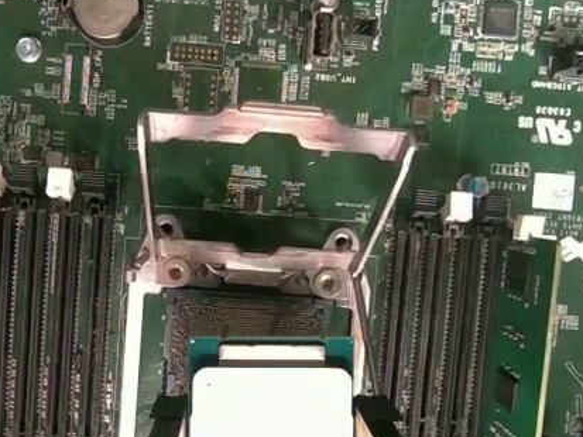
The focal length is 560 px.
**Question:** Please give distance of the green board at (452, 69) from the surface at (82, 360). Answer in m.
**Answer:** 0.151 m.

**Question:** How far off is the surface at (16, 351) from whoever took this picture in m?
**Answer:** 0.171 m.

